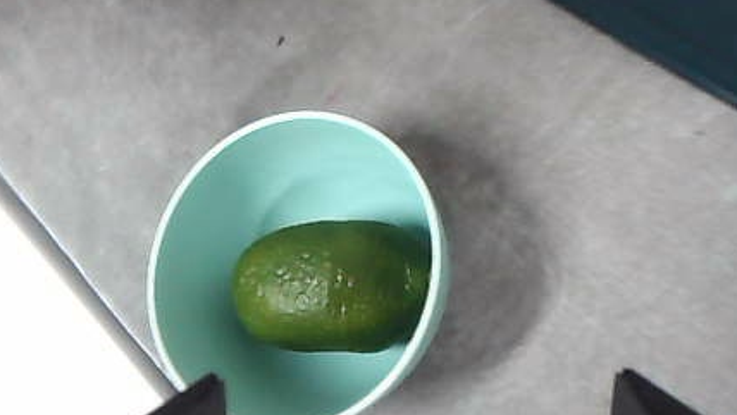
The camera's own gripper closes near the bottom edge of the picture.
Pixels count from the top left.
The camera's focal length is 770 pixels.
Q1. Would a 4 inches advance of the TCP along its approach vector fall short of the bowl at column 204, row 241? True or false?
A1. true

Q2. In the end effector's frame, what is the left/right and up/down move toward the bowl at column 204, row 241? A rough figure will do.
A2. Move 9 centimetres to the left and 6 centimetres down.

